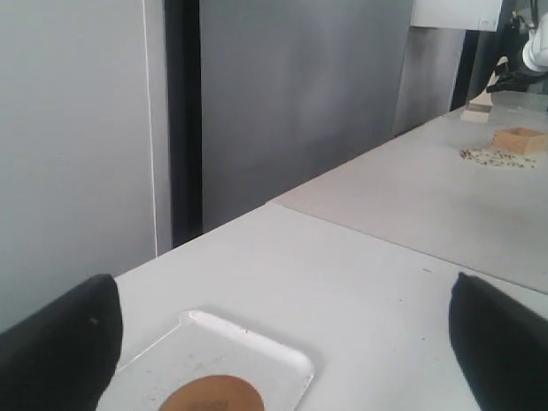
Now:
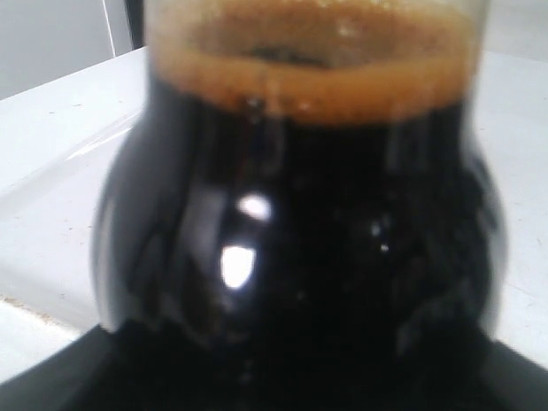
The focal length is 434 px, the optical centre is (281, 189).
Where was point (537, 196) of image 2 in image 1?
out of view
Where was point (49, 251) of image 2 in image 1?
out of view
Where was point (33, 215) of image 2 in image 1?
out of view
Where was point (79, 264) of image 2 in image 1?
out of view
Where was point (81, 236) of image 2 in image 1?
out of view
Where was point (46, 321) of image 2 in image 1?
out of view
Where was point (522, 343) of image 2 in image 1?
out of view
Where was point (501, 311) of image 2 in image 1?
out of view
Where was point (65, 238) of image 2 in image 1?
out of view
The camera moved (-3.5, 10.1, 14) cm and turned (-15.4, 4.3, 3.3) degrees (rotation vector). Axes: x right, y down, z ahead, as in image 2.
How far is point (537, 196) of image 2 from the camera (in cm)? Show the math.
Match in image 1: out of view, so can't triangulate
Depth ≈ 34.4 cm
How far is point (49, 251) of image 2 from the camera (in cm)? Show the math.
Match in image 1: out of view, so can't triangulate
Depth ≈ 29.3 cm
